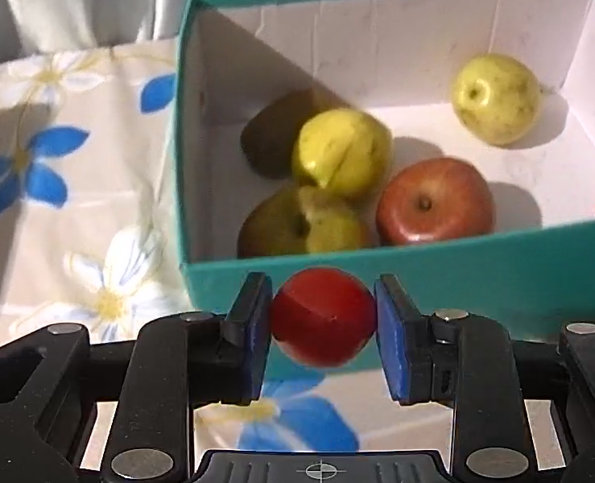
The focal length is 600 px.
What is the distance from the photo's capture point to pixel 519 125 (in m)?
0.377

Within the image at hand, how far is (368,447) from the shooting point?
286 millimetres

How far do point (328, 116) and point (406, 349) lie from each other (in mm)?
253

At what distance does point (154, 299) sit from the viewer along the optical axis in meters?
0.334

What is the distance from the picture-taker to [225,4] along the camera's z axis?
0.350 metres

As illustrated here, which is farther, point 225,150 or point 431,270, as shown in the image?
point 225,150

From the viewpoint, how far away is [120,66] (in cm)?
47.6

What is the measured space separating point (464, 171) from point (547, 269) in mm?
85

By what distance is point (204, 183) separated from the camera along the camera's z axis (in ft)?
1.166

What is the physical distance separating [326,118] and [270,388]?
15.5cm

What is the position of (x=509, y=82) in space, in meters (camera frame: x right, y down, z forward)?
(0.139, -0.102, 0.369)

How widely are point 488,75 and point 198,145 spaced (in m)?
0.193

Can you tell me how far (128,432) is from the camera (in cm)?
7.2

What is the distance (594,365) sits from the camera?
3.29 inches

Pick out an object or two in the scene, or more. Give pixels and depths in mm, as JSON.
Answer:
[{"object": "blue-flowered cloth", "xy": [27, 208], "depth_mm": 383}, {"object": "teal box", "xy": [477, 272], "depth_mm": 243}]

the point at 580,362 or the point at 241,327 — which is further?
the point at 241,327

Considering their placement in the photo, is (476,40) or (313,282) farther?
(476,40)

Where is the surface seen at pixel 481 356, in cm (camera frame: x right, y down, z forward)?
(2.9, 1.9, 9.1)
